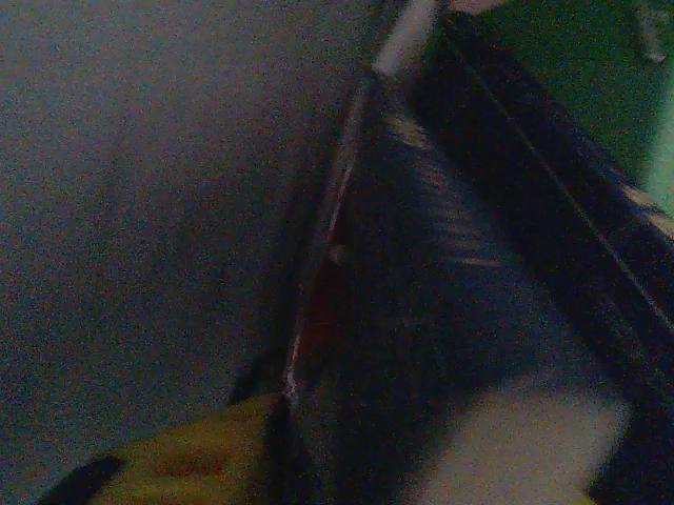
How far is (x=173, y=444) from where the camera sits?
2.75 inches

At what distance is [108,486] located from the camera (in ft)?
0.188

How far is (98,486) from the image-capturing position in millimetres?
57

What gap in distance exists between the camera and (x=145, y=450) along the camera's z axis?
0.067 m

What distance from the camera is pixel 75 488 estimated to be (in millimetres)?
56

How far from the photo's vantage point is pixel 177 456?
0.069 metres
